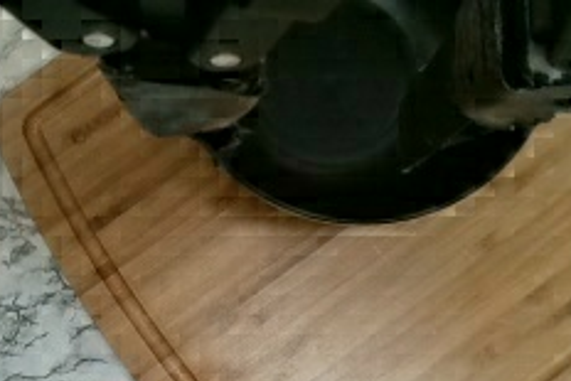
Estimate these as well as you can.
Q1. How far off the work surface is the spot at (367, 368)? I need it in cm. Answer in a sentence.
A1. It's 2.0 cm up.

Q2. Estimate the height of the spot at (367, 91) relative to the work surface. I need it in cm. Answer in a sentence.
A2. Its height is 2.2 cm.

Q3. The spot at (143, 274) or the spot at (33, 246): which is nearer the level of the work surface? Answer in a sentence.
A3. The spot at (33, 246) is lower.

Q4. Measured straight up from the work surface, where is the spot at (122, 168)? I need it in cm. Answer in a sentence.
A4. Its height is 2.1 cm.

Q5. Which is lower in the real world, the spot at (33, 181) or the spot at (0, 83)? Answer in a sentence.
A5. It's the spot at (0, 83).

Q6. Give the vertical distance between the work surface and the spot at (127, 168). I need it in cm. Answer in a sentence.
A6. Its height is 2.1 cm.

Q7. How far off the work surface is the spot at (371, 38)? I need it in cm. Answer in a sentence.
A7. It's 2.3 cm up.

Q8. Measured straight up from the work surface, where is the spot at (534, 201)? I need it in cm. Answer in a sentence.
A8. It's 2.0 cm up.

